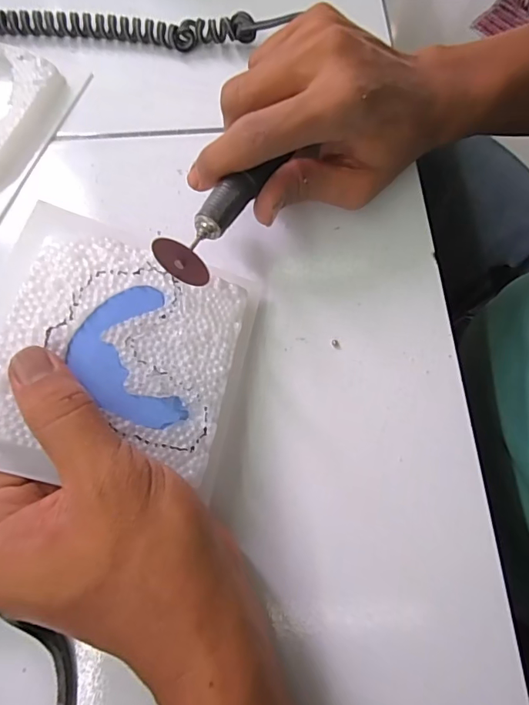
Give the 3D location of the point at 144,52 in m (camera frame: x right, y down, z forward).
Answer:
(-0.086, -0.214, 0.304)

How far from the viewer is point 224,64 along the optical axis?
0.994ft

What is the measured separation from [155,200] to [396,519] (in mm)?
230

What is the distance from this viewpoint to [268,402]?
0.252 m

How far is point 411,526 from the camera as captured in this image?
24.3cm

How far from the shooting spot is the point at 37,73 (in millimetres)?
279

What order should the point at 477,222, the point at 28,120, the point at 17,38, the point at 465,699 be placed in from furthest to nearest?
the point at 477,222
the point at 17,38
the point at 28,120
the point at 465,699

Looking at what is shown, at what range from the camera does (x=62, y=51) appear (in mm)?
302

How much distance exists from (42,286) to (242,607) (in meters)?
0.158

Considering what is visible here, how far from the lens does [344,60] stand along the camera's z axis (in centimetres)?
20.8

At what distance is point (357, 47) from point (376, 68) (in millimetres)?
14

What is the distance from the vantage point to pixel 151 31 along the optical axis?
298 mm

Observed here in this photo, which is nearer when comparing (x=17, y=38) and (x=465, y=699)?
(x=465, y=699)

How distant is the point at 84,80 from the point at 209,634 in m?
0.336

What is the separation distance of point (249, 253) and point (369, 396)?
10.8 cm

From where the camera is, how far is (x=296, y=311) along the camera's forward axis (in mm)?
265

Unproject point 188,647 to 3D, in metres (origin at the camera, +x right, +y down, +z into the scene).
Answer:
(-0.026, 0.100, 0.164)

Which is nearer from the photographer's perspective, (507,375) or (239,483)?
(239,483)

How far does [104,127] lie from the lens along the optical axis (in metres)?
0.291

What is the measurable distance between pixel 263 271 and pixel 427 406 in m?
0.120

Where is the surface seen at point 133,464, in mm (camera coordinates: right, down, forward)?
(-49, 41, 170)

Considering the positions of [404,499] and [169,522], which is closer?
[169,522]

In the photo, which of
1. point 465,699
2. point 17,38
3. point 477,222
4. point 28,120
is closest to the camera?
point 465,699
